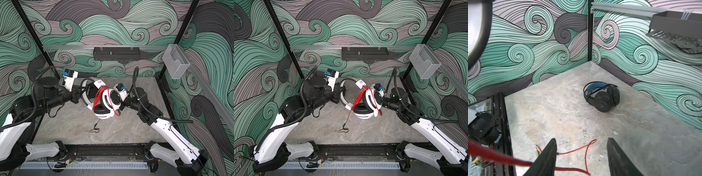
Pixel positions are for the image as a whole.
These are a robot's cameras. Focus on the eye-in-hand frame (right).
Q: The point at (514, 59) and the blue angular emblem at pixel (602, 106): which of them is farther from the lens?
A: point at (514, 59)
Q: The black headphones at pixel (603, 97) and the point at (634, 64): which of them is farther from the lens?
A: point at (634, 64)
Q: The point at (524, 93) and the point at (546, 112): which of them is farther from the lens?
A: point at (524, 93)
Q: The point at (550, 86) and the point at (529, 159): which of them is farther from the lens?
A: point at (550, 86)
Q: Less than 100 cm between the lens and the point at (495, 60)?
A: Yes.
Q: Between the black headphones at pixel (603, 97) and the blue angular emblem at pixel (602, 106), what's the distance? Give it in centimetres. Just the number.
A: 4.6
